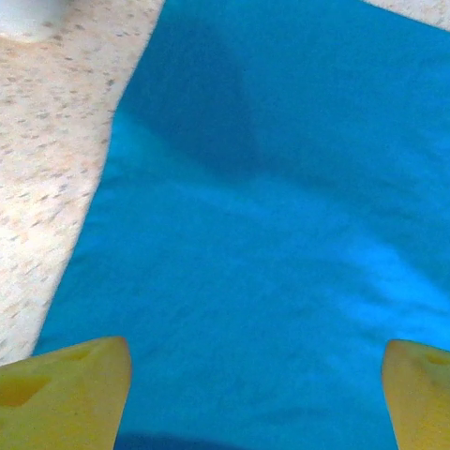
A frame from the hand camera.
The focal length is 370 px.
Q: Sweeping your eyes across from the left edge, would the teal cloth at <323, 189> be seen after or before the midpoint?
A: After
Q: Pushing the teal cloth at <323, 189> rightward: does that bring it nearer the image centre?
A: No
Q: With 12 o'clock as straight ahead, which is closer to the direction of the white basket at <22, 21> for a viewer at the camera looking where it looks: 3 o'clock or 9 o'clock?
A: 9 o'clock
